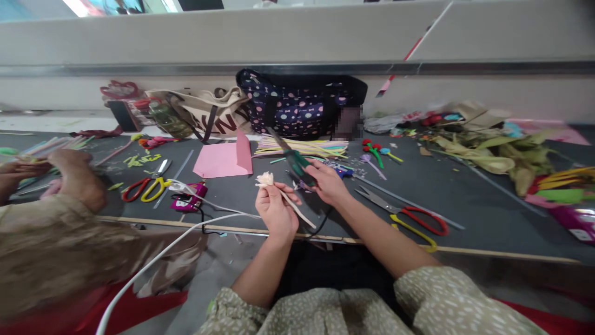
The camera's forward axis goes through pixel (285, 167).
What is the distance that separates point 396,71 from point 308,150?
39.0cm

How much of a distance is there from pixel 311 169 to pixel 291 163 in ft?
0.171

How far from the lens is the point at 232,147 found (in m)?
0.562

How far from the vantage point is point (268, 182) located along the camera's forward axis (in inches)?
9.69

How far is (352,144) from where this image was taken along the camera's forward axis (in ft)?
1.841

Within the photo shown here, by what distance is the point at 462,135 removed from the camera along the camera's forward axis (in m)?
0.528

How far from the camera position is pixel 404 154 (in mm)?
529

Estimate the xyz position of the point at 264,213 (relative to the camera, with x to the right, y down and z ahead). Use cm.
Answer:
(-3.7, 10.5, 25.4)

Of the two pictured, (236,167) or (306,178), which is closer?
(306,178)

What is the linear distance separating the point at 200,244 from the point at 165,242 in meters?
0.185

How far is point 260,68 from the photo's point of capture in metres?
0.487

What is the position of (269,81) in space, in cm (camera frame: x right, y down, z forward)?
(-4.7, -32.9, 42.6)

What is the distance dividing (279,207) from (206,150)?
47.8 centimetres

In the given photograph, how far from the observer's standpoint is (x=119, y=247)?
536 mm

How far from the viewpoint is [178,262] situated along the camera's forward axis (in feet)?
2.278

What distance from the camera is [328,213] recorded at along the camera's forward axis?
397 millimetres

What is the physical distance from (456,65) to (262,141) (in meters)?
0.649

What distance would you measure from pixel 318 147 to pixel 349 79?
0.883 feet

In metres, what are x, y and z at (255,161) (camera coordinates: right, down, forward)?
(-0.112, -0.029, 0.545)
